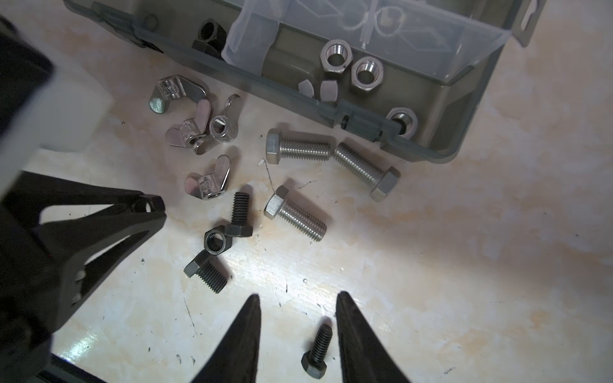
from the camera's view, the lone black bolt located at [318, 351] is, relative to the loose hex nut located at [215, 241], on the right.
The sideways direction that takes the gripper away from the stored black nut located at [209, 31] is right.
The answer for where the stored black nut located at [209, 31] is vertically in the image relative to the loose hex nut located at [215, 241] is up.
